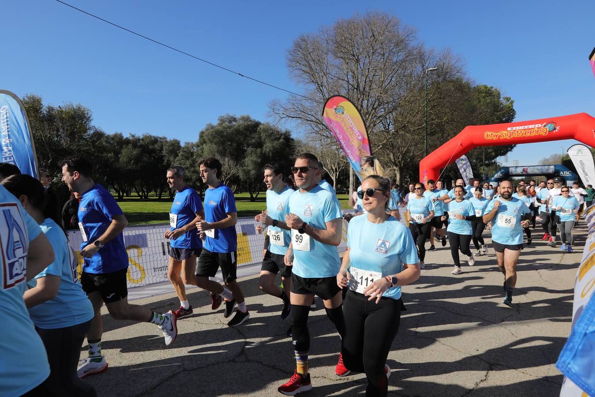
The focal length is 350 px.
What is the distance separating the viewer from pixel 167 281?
21.4 ft

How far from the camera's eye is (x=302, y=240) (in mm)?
3186

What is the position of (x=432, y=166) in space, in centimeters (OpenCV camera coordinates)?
(621, -147, 1593)

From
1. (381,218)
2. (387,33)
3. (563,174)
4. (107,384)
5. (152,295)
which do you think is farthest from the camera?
(563,174)

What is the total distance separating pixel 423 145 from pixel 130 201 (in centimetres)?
3559

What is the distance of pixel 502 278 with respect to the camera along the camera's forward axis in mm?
6848

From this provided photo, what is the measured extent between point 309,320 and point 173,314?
1778mm

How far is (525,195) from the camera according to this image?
11.2m

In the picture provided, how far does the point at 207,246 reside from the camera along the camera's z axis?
466cm

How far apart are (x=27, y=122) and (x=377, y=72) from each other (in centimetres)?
2499

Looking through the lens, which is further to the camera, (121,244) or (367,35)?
(367,35)

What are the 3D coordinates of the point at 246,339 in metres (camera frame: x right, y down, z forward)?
(-0.62, 1.70, 4.17)

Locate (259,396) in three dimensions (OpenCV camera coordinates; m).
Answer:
(-0.33, 1.70, 2.98)

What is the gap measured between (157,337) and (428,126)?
2915 centimetres

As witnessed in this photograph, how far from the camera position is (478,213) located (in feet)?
28.1

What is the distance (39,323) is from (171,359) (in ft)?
5.85

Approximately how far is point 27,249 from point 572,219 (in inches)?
461

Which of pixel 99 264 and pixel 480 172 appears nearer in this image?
pixel 99 264

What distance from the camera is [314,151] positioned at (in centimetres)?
2836

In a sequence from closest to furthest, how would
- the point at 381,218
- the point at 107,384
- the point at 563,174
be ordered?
the point at 381,218, the point at 107,384, the point at 563,174

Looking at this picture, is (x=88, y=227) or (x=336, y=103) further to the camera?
(x=336, y=103)

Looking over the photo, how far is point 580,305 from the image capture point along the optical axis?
1.32 metres

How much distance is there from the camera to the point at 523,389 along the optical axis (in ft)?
9.99
